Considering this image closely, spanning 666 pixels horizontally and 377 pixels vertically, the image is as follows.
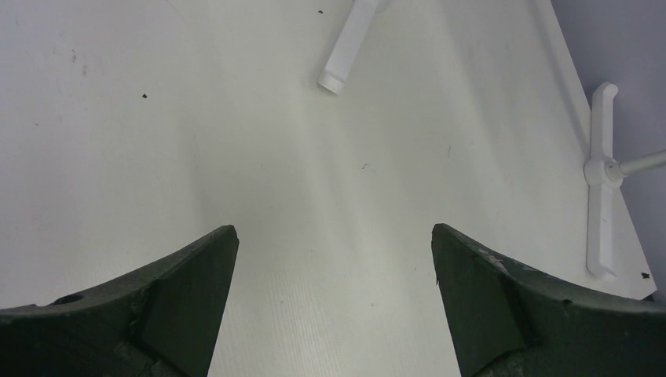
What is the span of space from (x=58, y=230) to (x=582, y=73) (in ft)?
2.799

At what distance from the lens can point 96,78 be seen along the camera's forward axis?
31.7cm

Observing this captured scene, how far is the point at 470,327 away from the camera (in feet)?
0.350

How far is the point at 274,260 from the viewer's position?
34.5 cm

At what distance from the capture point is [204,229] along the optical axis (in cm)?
32.5

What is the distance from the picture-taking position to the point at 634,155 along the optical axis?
61.7cm

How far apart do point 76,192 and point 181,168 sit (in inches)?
3.40

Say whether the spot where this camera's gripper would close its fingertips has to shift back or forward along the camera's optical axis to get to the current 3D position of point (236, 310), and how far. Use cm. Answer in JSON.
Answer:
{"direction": "forward", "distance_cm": 17.2}

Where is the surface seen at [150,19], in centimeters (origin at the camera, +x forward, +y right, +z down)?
(34.8, -19.5, -17.7)

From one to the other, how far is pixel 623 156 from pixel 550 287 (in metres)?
0.743

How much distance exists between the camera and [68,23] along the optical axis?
31.8 centimetres

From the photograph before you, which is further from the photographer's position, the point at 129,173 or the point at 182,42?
the point at 182,42

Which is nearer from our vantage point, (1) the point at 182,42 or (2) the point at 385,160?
(1) the point at 182,42

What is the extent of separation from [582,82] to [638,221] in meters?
0.284

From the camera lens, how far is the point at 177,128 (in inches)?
13.22

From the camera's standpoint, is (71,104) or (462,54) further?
(462,54)

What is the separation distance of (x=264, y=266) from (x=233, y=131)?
0.472ft

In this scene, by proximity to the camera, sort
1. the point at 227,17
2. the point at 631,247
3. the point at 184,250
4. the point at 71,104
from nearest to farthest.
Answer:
1. the point at 184,250
2. the point at 71,104
3. the point at 227,17
4. the point at 631,247

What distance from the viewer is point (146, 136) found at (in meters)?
0.323

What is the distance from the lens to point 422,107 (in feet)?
1.528

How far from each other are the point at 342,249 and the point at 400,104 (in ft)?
0.686

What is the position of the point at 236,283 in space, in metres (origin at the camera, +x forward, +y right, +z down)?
(0.326, -0.099, 0.091)

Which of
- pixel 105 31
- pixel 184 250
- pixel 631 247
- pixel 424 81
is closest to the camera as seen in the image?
pixel 184 250

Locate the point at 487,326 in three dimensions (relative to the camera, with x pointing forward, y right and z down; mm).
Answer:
(94, 41, 38)

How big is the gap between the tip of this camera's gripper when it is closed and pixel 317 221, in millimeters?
224

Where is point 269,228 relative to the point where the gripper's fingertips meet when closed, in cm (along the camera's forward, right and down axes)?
(20.1, -6.9, 2.1)

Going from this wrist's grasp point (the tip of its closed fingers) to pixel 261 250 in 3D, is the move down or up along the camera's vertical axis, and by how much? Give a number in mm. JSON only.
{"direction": "down", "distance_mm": 43}
